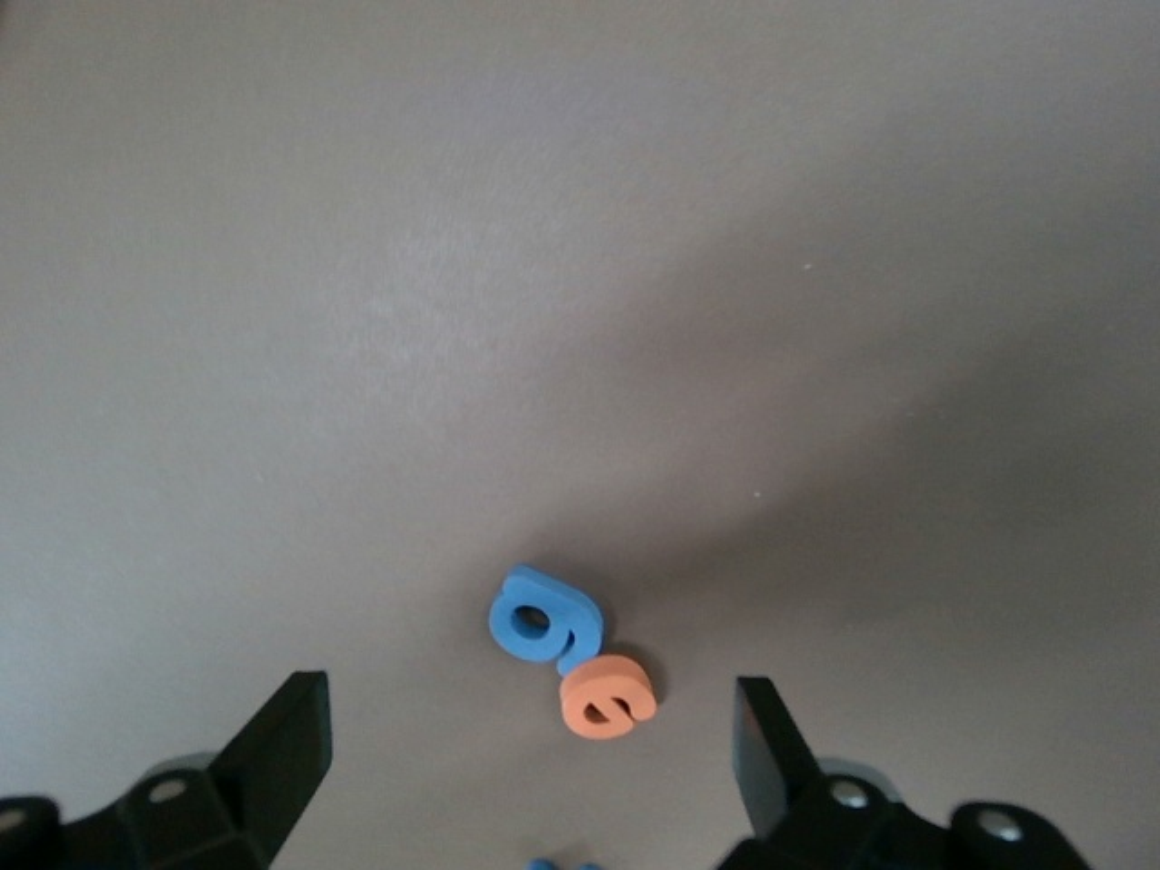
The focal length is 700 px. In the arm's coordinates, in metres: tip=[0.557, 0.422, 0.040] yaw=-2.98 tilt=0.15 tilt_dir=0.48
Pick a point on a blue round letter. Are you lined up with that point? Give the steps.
Blue round letter: at (546, 618)
Going straight down, the gripper lands at: (562, 629)
Error right in the picture ≈ -0.006 m
Error up in the picture ≈ -0.001 m
Picture right, in the arm's axes = (cos(yaw), sin(yaw)) = (cos(-2.98), sin(-2.98)) = (-0.987, -0.161)
Picture up, in the arm's axes = (-sin(yaw), cos(yaw)) = (0.161, -0.987)
Move = error right × picture right + error up × picture up = -0.006 × (-0.987, -0.161) + (-0.001) × (0.161, -0.987) = (0.006, 0.002) m
New position = tip + move = (0.557, 0.422) + (0.006, 0.002) = (0.563, 0.424) m
Distance to move = √(0.006² + 0.002²) = 0.006 m
Lined up (within 0.02 m)? 0.006 < 0.02, so yes
